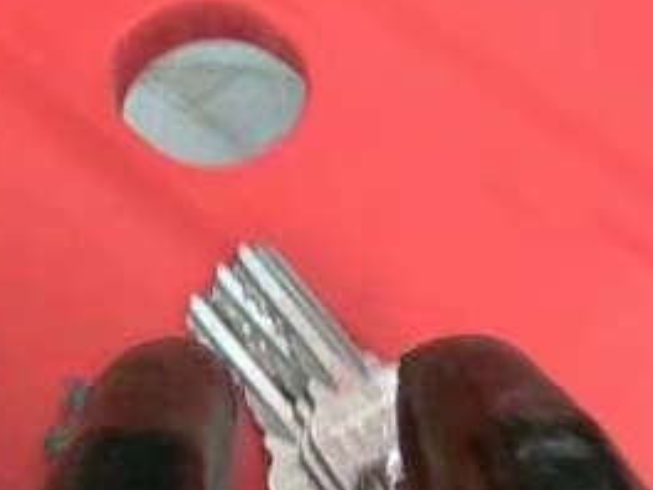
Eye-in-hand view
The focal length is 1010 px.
Operator: Which one is less deep in the scene, the spot at pixel column 290, row 473 or the spot at pixel column 147, row 1?
Robot: The spot at pixel column 290, row 473
Operator: Find the distance between the spot at pixel column 201, row 246 and the camera.
Robot: Approx. 15.0 cm
Operator: Between the spot at pixel column 466, row 70 and the spot at pixel column 147, row 1, what's the distance?
Robot: Approx. 5.4 cm
Operator: The spot at pixel column 520, row 263 is less than 30 cm from camera, true?
Robot: Yes
Operator: What distance is the spot at pixel column 466, row 70 from the camera at?
Robot: Approx. 16.1 cm
